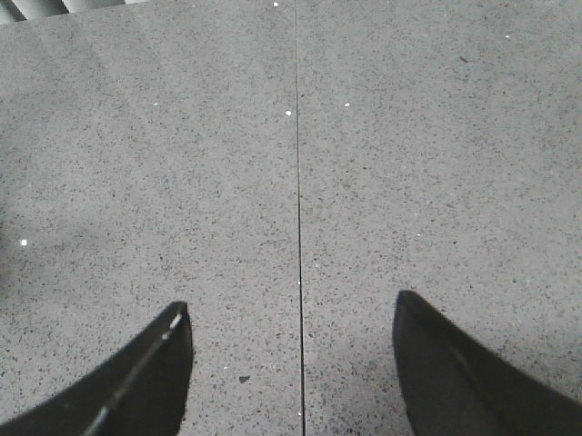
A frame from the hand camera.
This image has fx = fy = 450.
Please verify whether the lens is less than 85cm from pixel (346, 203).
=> yep
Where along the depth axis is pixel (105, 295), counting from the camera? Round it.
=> 37cm
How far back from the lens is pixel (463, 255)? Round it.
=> 34cm
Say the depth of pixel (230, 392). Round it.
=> 32cm
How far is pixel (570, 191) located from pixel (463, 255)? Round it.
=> 10cm
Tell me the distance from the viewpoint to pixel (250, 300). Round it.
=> 35cm
